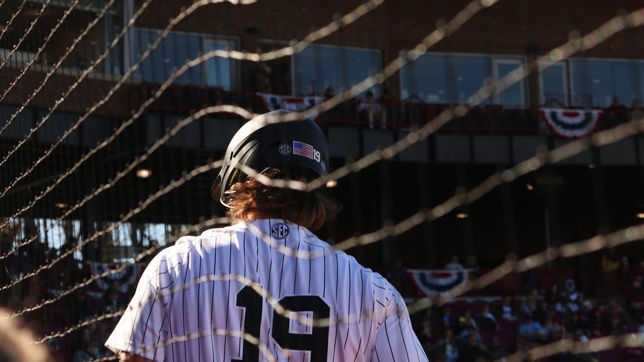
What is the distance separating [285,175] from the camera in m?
2.11

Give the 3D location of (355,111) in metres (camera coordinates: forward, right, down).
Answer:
(16.56, 0.66, -1.38)

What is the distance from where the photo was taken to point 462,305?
15.3 metres

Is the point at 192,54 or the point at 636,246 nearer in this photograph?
the point at 192,54

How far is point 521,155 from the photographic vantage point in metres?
17.7

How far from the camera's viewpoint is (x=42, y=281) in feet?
22.2

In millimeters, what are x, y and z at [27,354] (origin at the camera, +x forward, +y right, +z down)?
(1163, -412, 243)

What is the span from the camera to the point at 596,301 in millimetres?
16094

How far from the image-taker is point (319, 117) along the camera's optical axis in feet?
49.8

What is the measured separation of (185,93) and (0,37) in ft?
37.3

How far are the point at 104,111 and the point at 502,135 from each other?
839 centimetres

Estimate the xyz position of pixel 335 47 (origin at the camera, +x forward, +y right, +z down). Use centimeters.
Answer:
(1802, 30, -288)

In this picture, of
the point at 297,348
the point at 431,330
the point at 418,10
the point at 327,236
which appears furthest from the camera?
the point at 418,10

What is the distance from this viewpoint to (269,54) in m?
2.11

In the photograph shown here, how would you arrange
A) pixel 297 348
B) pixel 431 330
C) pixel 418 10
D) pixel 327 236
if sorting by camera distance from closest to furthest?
pixel 297 348, pixel 431 330, pixel 327 236, pixel 418 10

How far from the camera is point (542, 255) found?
1.46 meters

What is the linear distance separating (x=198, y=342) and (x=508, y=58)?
18858 mm

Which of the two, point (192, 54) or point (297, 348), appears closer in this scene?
point (297, 348)

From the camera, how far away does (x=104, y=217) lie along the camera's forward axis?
9602mm

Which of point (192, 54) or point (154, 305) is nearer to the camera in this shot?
point (154, 305)

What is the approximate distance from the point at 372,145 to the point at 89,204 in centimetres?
804

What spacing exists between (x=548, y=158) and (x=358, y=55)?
57.1ft

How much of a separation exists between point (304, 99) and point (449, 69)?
5.18 metres
